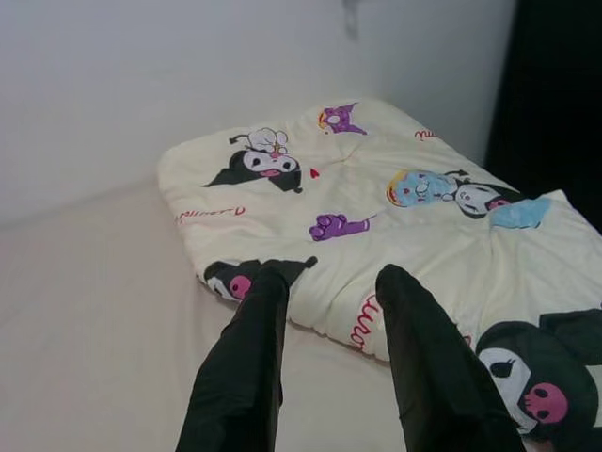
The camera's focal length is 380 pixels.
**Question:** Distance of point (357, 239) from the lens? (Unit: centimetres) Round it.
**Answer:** 56 centimetres

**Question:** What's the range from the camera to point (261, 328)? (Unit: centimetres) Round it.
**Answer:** 7 centimetres

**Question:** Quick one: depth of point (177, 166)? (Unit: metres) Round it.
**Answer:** 0.86 metres

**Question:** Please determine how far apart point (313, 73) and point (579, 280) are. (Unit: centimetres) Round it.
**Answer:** 73 centimetres

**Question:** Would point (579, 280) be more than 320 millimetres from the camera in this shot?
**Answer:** yes

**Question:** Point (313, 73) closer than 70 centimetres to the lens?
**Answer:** no

